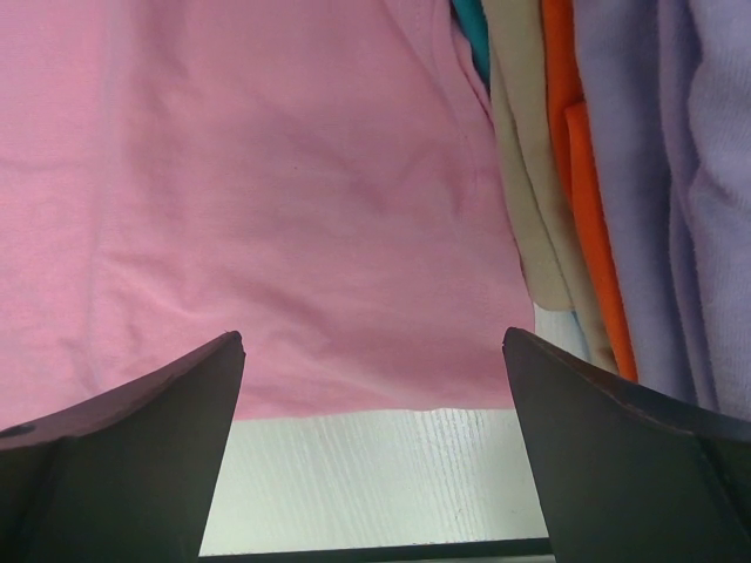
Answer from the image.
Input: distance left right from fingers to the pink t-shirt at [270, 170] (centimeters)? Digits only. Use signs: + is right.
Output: -4.1
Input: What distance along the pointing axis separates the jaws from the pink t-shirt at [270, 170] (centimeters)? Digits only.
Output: 7.1
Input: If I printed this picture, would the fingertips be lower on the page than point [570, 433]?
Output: no
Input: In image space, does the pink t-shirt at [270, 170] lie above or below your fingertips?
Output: above
